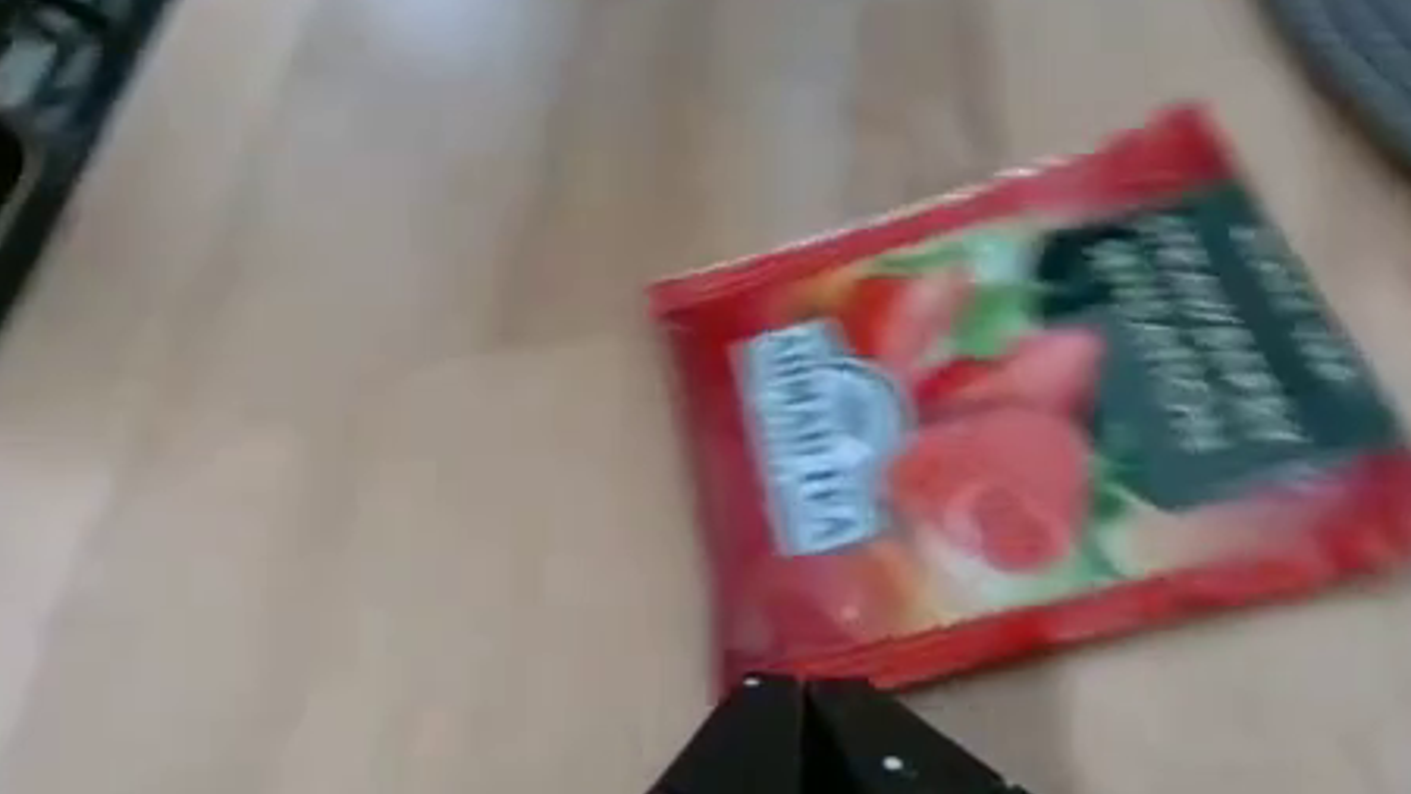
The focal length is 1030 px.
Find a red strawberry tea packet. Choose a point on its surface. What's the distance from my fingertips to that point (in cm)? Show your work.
Where the fingertips would meet: pixel (794, 700), depth ≈ 10.9 cm
Red strawberry tea packet: pixel (1051, 440), depth ≈ 11.7 cm
Forward = object depth − fingertip depth = 11.7 − 10.9 = 0.8 cm
Right of the fingertips ≈ 3.0 cm
Down from the fingertips ≈ -2.8 cm
Straight-line distance = √(forward² + right² + down²) = √(0.8² + 3.0² + (-2.8)²) = 4.2 cm
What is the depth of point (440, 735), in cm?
12.3
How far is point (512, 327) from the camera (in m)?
0.153
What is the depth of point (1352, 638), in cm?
9.9
